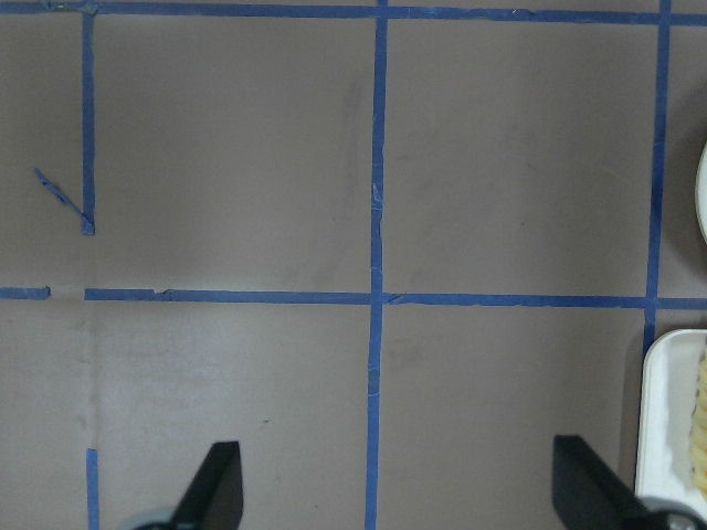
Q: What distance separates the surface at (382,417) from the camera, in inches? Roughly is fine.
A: 18 inches
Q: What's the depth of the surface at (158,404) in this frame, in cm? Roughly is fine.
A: 45 centimeters
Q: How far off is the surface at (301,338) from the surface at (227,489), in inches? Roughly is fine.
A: 12 inches
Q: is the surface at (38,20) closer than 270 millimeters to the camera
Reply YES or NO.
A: NO
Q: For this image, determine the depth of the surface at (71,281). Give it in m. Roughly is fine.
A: 0.44 meters
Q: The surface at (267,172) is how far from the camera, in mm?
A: 434 millimeters
